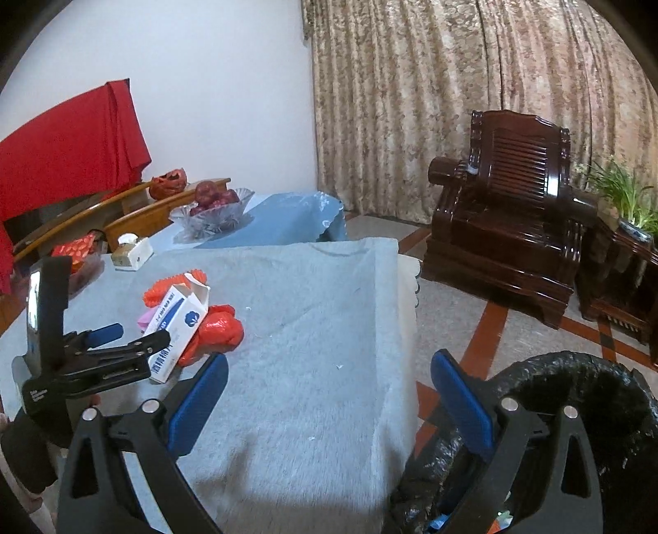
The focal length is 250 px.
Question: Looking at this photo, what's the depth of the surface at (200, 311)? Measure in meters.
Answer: about 0.249 m

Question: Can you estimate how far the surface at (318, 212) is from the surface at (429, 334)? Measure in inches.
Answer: about 25.0 in

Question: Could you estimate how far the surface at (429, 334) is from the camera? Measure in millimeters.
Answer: about 939 mm

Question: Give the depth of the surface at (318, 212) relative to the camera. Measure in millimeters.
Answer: about 897 mm

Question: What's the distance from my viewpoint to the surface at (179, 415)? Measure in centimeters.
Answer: about 6.3 cm

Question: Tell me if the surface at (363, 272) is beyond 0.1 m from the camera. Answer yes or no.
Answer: yes

